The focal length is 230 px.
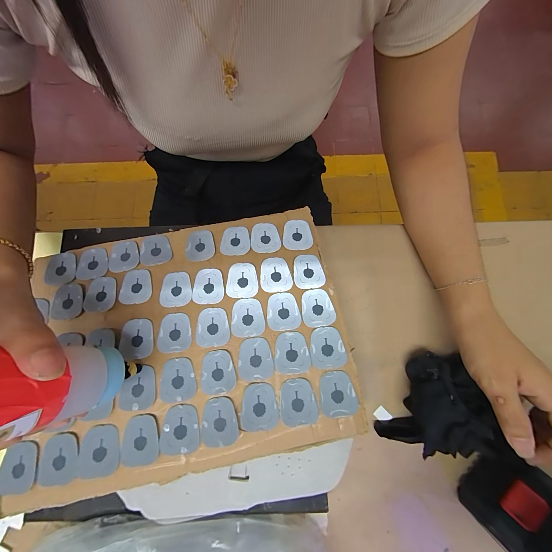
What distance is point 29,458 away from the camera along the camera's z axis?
0.207 meters

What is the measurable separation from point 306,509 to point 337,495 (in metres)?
0.043

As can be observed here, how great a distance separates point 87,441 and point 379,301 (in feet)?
1.083

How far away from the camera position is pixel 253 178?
406mm

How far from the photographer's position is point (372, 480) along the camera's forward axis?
0.255m

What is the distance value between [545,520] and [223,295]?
0.340 m

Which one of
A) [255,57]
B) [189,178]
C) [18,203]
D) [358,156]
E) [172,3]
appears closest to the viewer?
[172,3]

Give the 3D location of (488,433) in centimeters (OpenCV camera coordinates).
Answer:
(18.8, 14.0, 20.5)

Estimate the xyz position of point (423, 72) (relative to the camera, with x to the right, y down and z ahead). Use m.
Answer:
(0.151, -0.207, 0.237)

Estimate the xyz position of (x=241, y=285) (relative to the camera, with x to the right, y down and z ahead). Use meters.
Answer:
(-0.037, 0.010, 0.250)

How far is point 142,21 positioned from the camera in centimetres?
16.0

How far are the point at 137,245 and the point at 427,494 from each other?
16.83 inches

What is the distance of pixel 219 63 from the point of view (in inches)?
7.29

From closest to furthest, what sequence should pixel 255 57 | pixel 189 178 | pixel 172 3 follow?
pixel 172 3, pixel 255 57, pixel 189 178

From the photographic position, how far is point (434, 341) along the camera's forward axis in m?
0.277

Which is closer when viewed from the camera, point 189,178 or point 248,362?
point 248,362

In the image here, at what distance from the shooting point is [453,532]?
246 millimetres

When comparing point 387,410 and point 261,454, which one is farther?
point 387,410

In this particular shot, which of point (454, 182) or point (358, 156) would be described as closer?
point (454, 182)

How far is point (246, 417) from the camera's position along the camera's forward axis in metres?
0.207

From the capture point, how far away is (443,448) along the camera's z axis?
21.5 centimetres

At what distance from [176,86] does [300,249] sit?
18.5 cm

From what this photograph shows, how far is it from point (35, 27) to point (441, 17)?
11.53 inches
